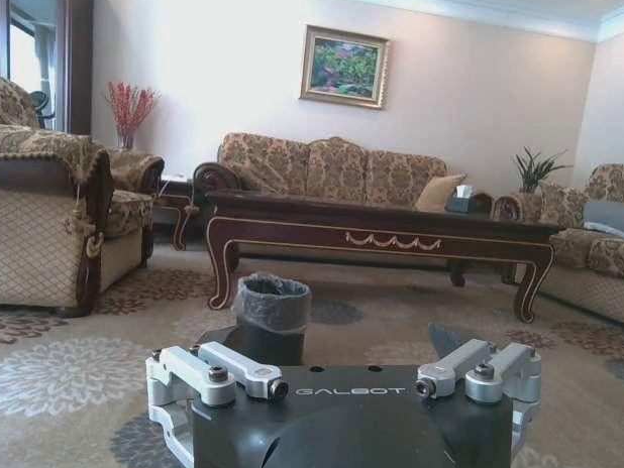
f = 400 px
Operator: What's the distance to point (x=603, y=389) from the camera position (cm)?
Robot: 132.1 centimetres
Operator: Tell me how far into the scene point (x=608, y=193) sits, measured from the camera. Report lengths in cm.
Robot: 280.7 centimetres
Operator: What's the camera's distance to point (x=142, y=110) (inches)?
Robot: 137.9 inches
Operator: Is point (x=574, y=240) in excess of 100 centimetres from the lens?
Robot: yes
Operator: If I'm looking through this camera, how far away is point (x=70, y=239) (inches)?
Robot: 57.3 inches
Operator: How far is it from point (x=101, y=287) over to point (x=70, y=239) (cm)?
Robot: 31.4 centimetres
